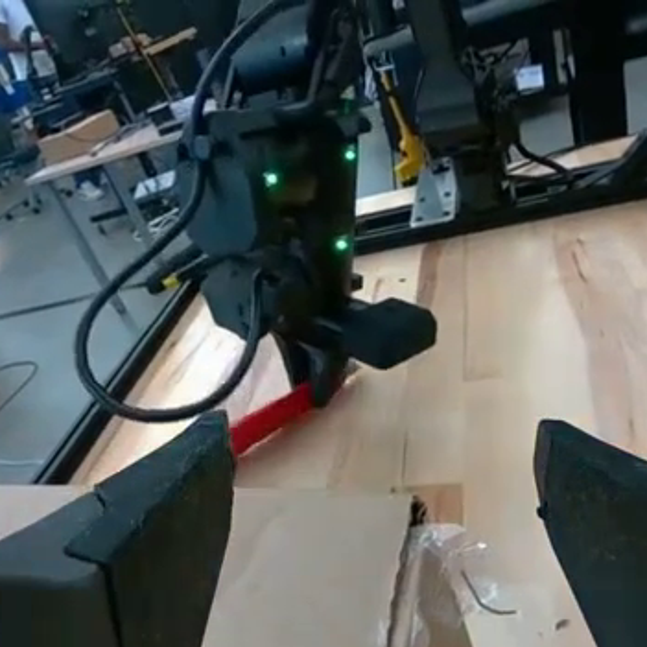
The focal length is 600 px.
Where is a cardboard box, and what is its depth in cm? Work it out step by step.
Location: (70, 144)
Edge pixels: (43, 155), (117, 121)
Size in pixels = √((117 − 43)² + (155 − 121)²) = 81 px
Physical size ≈ 36.9 cm
Depth = focal length × physical size / size in pixels = 600 × 36.9 / 81 = 273.3 cm
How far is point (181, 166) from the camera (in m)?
0.342
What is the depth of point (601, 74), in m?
1.011
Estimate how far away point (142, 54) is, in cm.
343.4
